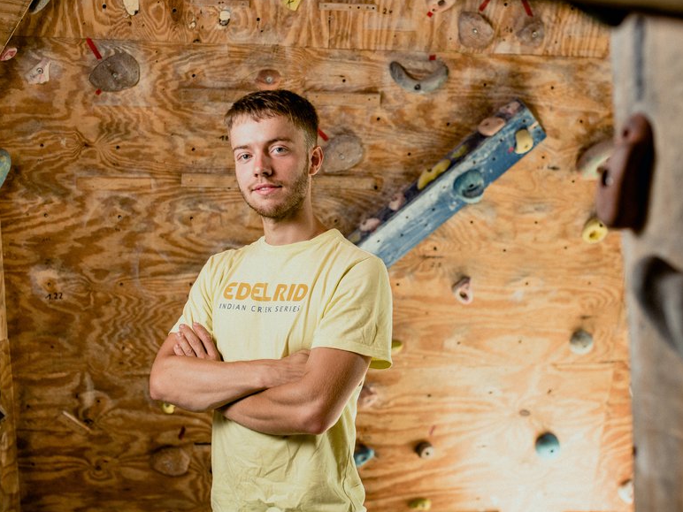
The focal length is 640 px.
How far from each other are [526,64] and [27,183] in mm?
1844

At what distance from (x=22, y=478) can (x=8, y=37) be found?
1741 mm

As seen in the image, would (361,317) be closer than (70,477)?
Yes

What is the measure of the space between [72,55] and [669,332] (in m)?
2.25

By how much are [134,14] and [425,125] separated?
3.45 feet

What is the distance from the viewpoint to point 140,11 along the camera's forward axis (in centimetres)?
215

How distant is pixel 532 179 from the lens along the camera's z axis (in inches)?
95.4

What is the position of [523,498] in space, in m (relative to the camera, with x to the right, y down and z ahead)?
(0.81, 1.08, 2.83)

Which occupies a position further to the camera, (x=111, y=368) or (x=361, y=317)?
(x=111, y=368)

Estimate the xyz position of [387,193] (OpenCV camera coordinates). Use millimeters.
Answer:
(177, -237, 2417)

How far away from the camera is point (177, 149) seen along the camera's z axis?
236cm

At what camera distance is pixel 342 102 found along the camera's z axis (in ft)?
7.56

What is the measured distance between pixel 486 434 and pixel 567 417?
0.37m

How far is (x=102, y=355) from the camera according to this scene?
8.45ft

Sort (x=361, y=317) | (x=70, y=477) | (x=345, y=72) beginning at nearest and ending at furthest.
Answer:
1. (x=361, y=317)
2. (x=345, y=72)
3. (x=70, y=477)

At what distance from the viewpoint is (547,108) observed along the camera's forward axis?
7.65ft

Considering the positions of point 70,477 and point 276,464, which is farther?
point 70,477

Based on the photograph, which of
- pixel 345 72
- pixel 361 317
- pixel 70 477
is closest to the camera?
pixel 361 317

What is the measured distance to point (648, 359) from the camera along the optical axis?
18.9 inches

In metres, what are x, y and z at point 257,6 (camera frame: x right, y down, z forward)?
(-0.28, -0.83, 2.16)

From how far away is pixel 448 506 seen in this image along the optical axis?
9.24ft

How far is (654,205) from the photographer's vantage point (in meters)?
0.45

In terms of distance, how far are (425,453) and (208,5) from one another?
1.91 m
